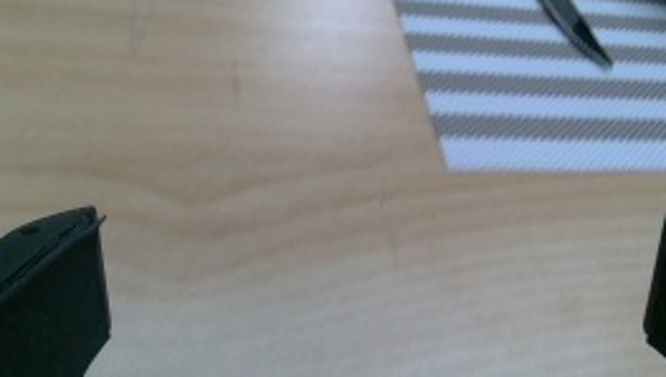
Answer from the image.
### Is the spot at (414,317) more remote from the camera than the spot at (568,41)? Write 1 for yes and 0 for no.
0

### In this image, which is closer: the spot at (173,8) or the spot at (127,170)? Use a full sentence.
Depth-wise, of the spot at (173,8) and the spot at (127,170), the nearer is the spot at (127,170).

### what is distance between the spot at (568,41) and the spot at (74,24)
Use a full sentence.
The real-world distance between the spot at (568,41) and the spot at (74,24) is approximately 202 mm.

### Based on this photo, what's the distance between the spot at (414,317) and the spot at (127,170)? Use a full sentence.
A straight line from the spot at (414,317) to the spot at (127,170) would be 93 mm long.

### What is the depth value of the spot at (358,59)? Use a full sentence.
The image puts the spot at (358,59) at a depth of 211 mm.

